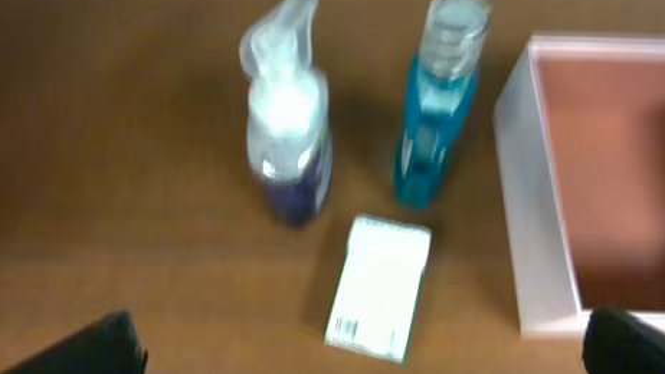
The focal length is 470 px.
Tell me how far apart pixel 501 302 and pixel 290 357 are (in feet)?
0.509

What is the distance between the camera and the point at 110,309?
345 mm

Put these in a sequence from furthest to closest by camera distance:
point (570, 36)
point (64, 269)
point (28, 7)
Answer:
point (28, 7)
point (570, 36)
point (64, 269)

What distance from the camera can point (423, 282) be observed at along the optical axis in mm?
343

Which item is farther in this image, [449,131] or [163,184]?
[163,184]

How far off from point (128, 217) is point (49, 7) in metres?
0.253

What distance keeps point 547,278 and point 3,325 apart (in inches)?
14.41

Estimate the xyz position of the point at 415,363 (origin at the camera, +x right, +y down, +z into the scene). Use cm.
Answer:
(5.7, 12.1, 32.1)

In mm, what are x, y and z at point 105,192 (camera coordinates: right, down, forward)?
(-178, 4, 384)

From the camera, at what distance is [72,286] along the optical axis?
0.353m

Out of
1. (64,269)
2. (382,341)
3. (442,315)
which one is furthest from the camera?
(64,269)

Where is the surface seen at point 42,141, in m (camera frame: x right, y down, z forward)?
(-0.241, -0.038, 0.406)

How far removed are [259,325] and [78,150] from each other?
0.702 feet

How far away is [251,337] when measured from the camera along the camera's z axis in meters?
0.333

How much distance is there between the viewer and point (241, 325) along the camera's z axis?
33.7 cm

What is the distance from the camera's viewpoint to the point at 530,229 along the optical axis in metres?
0.302

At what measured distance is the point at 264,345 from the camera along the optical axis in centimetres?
33.0

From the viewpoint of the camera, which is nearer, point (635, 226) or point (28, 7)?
point (635, 226)

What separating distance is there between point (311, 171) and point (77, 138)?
0.757 ft

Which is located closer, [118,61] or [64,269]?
[64,269]

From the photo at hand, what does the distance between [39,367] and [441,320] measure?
293mm

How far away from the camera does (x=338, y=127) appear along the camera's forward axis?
0.401 meters

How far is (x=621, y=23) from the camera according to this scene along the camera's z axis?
1.447 feet
